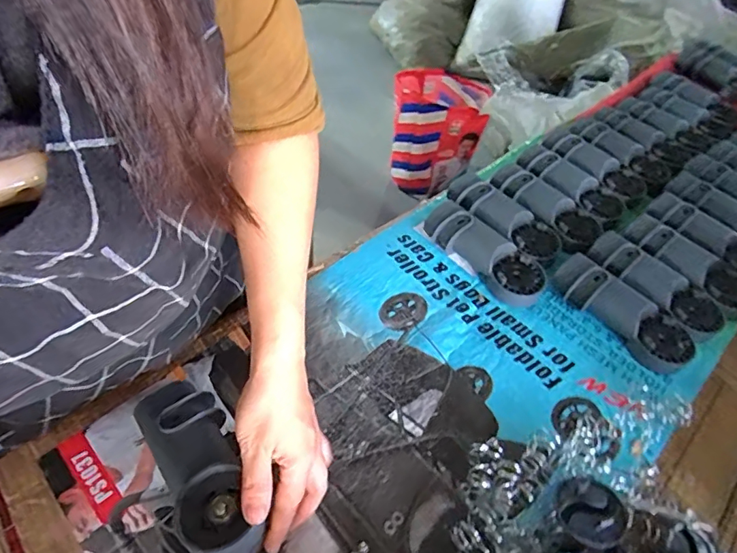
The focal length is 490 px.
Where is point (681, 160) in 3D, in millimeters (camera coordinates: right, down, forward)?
(488, -181, 768)

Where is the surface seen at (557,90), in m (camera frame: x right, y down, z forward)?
(0.581, -0.571, 1.515)

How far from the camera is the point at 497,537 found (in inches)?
15.99

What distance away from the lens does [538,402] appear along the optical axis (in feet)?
1.641

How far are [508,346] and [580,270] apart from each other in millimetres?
132

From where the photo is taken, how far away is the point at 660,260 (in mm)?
600

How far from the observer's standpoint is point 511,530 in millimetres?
408

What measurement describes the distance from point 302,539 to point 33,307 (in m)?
0.299

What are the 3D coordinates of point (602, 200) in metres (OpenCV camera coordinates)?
(0.329, -0.107, 0.692)

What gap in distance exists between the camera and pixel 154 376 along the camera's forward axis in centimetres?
49.2

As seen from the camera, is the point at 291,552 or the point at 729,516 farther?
the point at 729,516

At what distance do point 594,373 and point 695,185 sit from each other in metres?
0.376

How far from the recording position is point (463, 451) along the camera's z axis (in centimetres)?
46.7

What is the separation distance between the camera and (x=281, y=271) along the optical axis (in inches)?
14.19

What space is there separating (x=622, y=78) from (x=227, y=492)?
4.837ft

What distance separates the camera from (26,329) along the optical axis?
0.697 feet

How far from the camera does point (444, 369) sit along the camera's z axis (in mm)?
523

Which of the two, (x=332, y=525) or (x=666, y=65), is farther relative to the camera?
(x=666, y=65)

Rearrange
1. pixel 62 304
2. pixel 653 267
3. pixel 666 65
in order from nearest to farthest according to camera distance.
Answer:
pixel 62 304, pixel 653 267, pixel 666 65

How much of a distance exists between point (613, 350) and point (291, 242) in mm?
397

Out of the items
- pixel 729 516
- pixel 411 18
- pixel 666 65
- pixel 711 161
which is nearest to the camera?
pixel 729 516

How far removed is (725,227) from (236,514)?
0.684m

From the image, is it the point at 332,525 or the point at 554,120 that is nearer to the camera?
the point at 332,525
